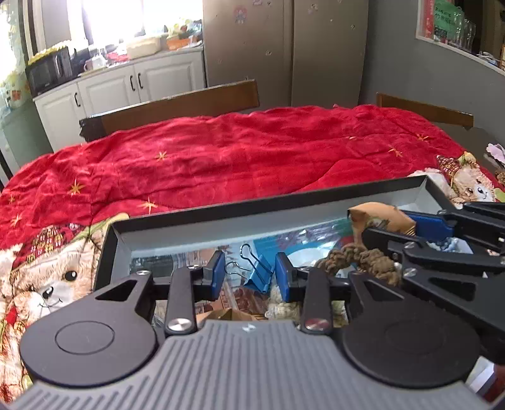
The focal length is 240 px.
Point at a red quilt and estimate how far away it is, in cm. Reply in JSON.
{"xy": [58, 205], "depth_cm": 23.4}
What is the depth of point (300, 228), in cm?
20.0
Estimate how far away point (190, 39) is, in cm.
128.1
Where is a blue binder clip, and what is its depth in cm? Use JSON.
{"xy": [258, 281], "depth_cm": 16.5}
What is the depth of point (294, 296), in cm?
9.7
